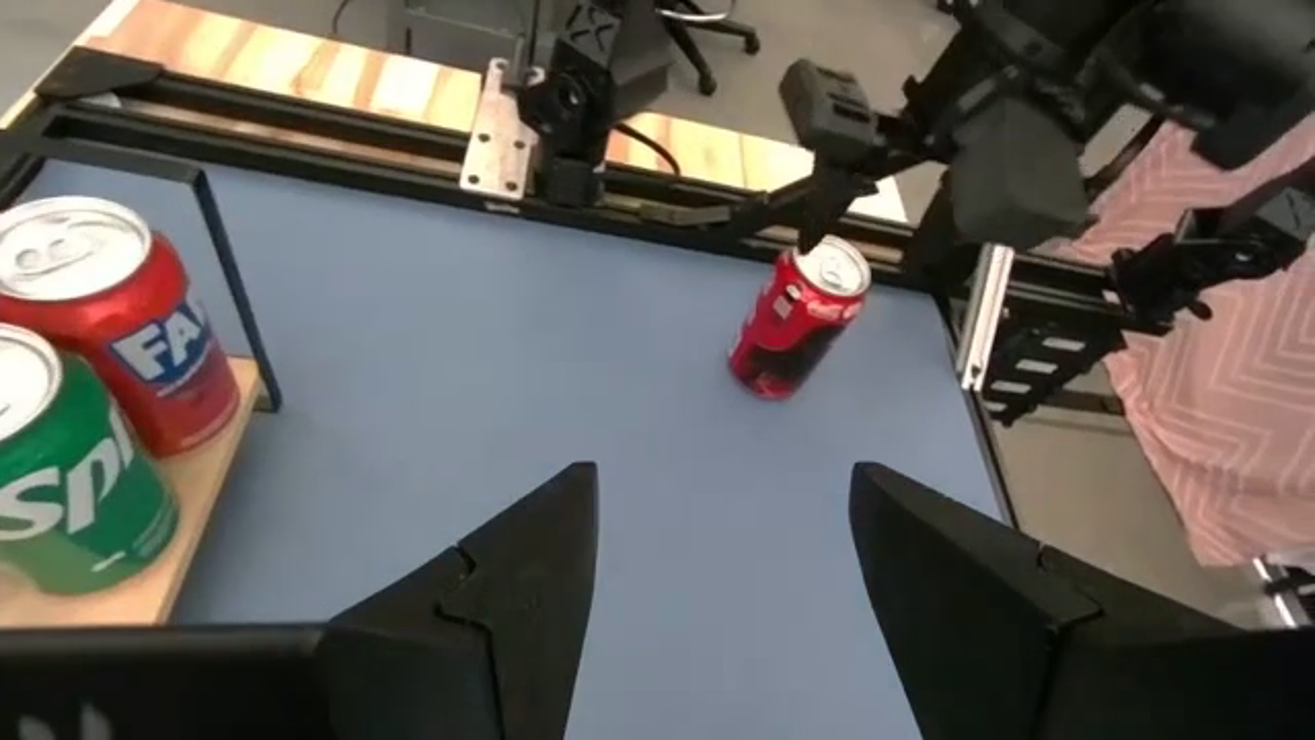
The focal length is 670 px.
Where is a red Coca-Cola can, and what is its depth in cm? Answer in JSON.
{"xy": [814, 290], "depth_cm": 43.3}
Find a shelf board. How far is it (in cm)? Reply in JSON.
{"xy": [134, 603], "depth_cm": 29.5}
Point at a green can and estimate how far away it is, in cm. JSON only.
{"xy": [89, 504], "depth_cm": 24.6}
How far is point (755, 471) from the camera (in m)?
0.481
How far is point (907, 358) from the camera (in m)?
0.595
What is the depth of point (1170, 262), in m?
0.646
